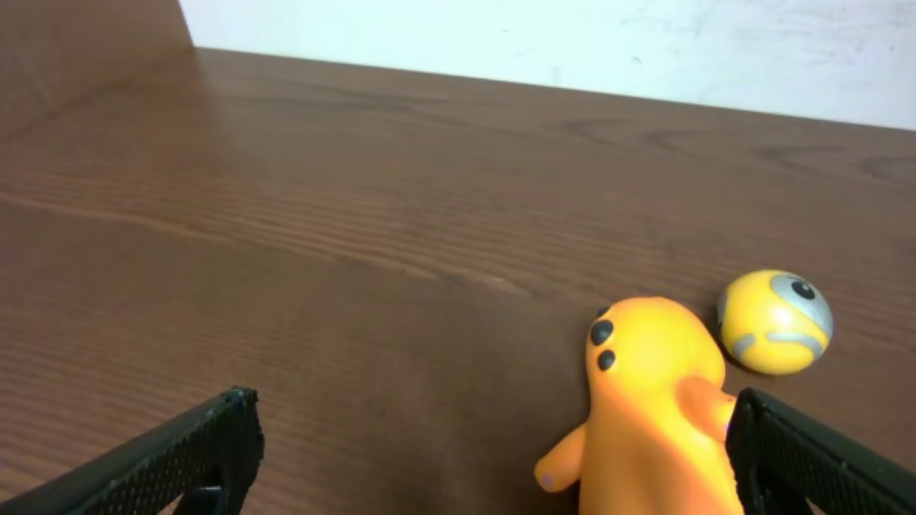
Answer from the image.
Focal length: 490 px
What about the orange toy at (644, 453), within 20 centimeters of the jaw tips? yes
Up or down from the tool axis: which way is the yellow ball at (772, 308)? down
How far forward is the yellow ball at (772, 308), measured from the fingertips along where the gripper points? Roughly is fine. about 6 inches
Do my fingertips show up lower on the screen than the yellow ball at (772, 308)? yes
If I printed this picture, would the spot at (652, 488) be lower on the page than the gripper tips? yes
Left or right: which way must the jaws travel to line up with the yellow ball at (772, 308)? right
